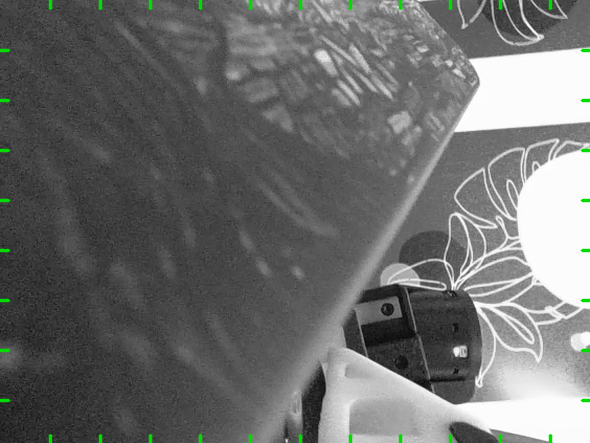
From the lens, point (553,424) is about 62.0 centimetres away.
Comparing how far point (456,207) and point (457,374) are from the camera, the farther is point (456,207).
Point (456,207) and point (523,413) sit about 32.9 centimetres from each other.
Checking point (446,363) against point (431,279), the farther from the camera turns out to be point (431,279).
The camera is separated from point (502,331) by 63.1 centimetres.
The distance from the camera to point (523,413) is 62.3 centimetres.
